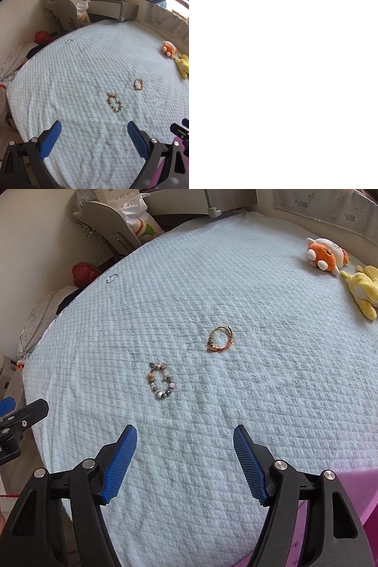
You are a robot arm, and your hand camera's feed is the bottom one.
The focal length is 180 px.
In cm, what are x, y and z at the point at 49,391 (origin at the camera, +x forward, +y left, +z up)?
(43.3, 43.3, -3.7)

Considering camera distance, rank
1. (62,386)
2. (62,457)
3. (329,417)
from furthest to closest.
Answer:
(62,386), (62,457), (329,417)

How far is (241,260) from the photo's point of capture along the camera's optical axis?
0.468 m

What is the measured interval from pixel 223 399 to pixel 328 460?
24.2cm

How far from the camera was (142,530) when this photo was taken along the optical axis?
0.244 meters

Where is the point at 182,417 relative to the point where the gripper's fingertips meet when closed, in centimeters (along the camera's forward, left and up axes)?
(19.4, 1.0, -2.8)

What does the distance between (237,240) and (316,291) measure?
365 millimetres

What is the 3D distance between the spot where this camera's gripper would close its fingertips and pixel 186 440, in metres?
0.189

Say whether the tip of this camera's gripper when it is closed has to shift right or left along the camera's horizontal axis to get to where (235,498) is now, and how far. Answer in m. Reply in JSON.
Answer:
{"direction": "right", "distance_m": 0.082}

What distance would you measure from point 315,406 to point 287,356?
11.6cm

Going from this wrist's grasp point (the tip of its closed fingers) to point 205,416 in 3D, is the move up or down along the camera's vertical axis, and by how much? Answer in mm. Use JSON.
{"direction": "down", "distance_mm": 25}

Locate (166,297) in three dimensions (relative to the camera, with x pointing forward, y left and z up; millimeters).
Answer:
(456, 61, 223)

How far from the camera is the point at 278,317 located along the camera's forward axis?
0.362 metres

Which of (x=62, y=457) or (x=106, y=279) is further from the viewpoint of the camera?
(x=106, y=279)

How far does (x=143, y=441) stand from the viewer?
1.043 feet

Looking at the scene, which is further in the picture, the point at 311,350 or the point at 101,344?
the point at 101,344

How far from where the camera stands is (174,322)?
0.415 meters

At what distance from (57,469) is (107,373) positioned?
11.59 inches

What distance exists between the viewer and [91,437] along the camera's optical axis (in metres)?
0.346

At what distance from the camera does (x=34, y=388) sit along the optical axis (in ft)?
1.525

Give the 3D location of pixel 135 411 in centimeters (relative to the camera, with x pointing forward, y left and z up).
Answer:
(34.8, 10.9, -6.7)

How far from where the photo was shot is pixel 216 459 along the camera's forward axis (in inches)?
11.04

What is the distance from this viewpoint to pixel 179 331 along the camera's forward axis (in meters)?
0.404

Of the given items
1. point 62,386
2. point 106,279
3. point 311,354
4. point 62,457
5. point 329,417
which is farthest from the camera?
point 106,279

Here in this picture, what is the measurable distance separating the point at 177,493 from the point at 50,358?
59.4 centimetres

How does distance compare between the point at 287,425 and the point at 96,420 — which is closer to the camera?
the point at 287,425

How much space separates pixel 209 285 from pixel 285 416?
0.379m
